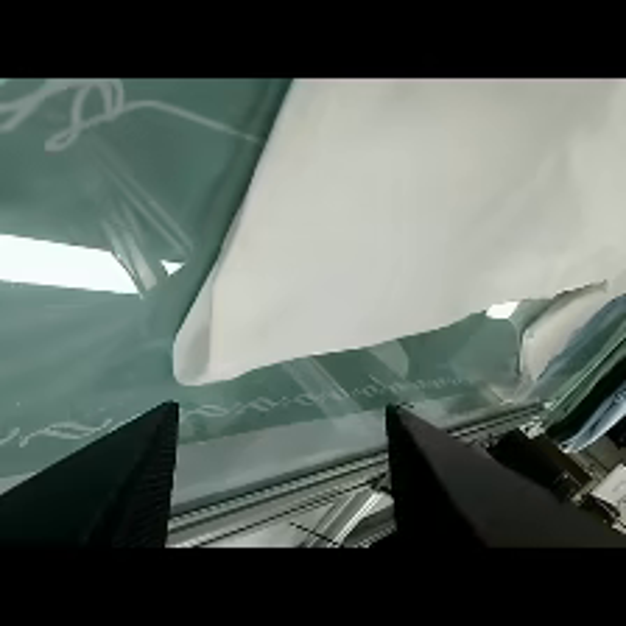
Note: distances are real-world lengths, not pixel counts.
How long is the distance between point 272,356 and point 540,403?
60.0cm

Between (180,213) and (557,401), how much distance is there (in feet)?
2.546

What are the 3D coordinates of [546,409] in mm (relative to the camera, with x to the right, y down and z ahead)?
(322, 108, 847)

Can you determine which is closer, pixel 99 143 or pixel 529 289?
pixel 99 143

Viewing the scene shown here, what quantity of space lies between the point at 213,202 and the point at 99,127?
4.8 centimetres

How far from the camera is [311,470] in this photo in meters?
0.425

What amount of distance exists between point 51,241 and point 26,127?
1.29 inches

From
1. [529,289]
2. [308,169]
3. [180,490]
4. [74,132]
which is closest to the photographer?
[74,132]

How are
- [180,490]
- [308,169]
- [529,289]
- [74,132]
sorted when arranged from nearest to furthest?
[74,132]
[308,169]
[180,490]
[529,289]

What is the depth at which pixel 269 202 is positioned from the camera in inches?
8.56

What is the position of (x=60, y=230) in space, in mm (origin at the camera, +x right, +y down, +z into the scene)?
(-59, -24, 171)

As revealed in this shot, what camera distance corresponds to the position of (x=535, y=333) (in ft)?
1.791

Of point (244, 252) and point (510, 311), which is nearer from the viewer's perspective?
point (244, 252)

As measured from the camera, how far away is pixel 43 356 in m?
0.196

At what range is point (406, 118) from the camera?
0.237m

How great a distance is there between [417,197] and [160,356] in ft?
0.411

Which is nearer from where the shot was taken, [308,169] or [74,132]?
[74,132]

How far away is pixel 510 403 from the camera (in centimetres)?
68.1

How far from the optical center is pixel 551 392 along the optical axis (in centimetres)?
79.9

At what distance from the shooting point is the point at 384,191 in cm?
25.8

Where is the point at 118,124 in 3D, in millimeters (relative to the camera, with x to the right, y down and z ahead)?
(-42, -48, 161)

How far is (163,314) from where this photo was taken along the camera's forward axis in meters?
0.219

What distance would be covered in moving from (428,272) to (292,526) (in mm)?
230
